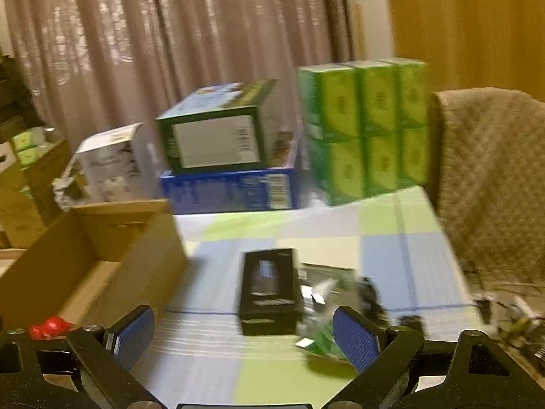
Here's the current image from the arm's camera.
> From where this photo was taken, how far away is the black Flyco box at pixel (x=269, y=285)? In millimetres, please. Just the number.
447
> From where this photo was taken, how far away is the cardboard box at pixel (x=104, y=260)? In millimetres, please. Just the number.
632
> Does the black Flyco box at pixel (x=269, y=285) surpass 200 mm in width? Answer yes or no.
no
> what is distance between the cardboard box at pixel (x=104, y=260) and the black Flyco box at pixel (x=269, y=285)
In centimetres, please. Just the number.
36.0
